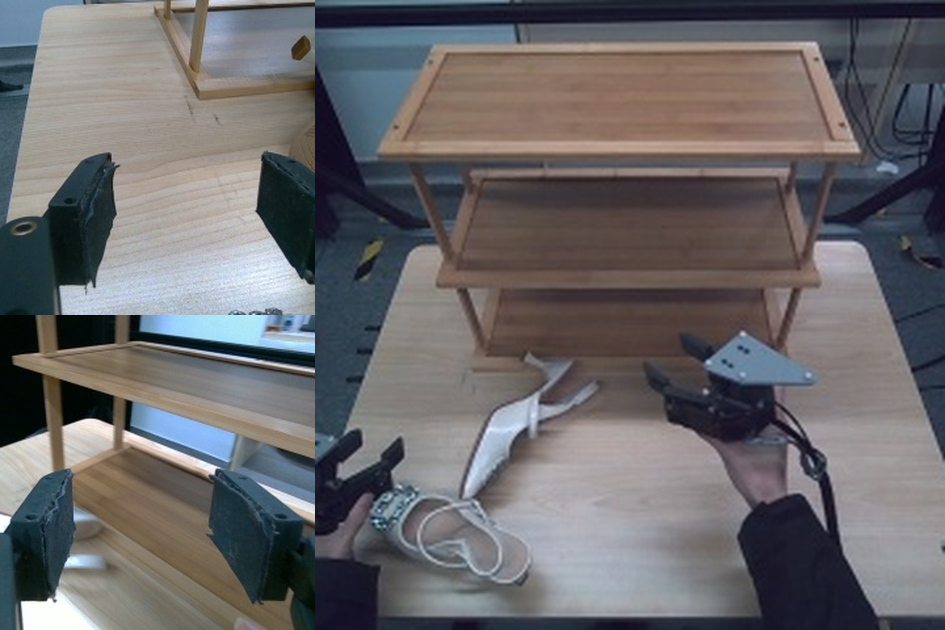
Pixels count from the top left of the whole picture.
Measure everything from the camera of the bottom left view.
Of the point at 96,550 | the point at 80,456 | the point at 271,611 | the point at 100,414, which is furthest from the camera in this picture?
the point at 100,414

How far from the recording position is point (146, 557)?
1.020ft

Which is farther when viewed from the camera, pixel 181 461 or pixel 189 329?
pixel 189 329

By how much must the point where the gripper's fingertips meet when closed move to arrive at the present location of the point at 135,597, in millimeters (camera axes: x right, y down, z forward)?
(-15, 113, 163)

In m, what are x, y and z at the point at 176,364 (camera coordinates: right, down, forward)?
(0.023, -0.140, 0.374)

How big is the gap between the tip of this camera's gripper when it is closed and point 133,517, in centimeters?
26.1

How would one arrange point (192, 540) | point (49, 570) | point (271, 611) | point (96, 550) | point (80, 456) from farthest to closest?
point (80, 456), point (192, 540), point (96, 550), point (271, 611), point (49, 570)

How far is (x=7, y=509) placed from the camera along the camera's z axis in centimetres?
35.7

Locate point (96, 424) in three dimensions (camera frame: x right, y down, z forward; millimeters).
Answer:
(-136, -106, 620)

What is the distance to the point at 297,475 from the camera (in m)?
1.634

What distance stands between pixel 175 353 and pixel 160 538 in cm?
27.8

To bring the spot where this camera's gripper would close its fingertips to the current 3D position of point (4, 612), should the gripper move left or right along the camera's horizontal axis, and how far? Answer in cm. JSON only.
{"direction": "left", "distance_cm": 1.9}

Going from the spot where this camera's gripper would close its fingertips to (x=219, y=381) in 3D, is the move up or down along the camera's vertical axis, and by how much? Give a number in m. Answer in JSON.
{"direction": "up", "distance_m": 0.106}

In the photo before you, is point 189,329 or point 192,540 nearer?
point 192,540

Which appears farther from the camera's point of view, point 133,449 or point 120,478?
point 133,449

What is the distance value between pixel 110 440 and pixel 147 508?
8.64 inches

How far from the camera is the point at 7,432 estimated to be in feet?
3.049

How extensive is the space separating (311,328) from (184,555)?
1.532 metres

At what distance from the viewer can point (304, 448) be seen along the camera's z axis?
0.201m

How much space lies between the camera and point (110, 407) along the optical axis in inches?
59.22

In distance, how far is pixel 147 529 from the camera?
0.352 m

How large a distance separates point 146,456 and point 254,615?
0.306m

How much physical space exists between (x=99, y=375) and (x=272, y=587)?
10.20 inches

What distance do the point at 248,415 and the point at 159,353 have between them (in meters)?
0.250

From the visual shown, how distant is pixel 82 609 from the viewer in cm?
25.6

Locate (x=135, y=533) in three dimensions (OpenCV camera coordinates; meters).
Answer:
(-0.027, 0.074, 0.343)

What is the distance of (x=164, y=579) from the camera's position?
0.291m
